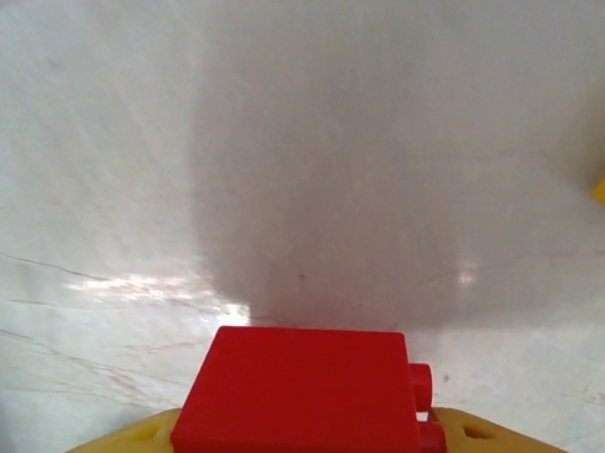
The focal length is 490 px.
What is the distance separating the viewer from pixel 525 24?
0.091m

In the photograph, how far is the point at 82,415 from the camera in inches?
5.15

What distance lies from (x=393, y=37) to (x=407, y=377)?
0.205 feet

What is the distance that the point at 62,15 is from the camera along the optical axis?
3.81 inches

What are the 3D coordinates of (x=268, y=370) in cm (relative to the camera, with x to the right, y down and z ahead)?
(-0.6, 2.6, 8.7)

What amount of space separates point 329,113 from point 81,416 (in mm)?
105

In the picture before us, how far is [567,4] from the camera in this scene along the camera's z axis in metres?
0.090

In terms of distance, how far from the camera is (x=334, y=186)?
104mm

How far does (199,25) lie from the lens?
96 millimetres

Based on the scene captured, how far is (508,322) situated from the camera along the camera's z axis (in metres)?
0.112

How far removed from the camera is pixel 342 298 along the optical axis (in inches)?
4.45

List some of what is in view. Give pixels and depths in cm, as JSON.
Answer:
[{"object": "red lego", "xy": [298, 436], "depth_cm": 7.2}]

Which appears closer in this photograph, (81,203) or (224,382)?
(224,382)

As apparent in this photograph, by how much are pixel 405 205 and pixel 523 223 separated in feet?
0.084

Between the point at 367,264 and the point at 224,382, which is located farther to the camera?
the point at 367,264

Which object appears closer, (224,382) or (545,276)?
(224,382)

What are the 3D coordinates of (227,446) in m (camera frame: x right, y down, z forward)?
(-0.012, 0.034, 0.074)
